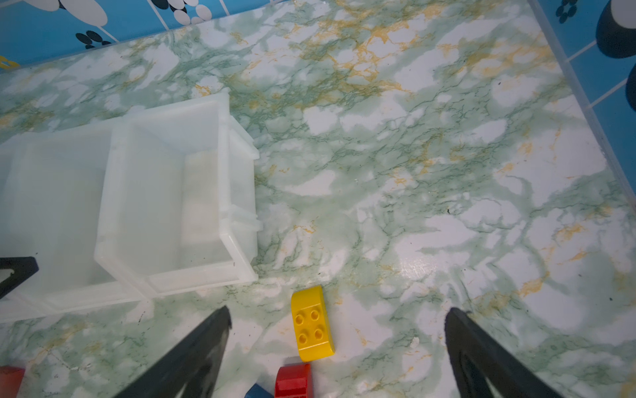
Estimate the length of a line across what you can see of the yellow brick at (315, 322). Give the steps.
True span ≈ 3.5 cm
Edge pixels: (294, 327), (328, 320)
Span in pixels = √((328 - 294)² + (327 - 320)²) = 35 px
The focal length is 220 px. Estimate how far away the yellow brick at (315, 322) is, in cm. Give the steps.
Depth = focal length × true span / span in pixels = 220 × 3.5 / 35 = 22.0 cm
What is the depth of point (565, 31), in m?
0.321
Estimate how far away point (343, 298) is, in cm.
24.0
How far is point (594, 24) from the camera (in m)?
0.286
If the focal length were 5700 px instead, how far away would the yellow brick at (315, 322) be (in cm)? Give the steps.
Depth = focal length × true span / span in pixels = 5700 × 3.5 / 35 = 570.0 cm
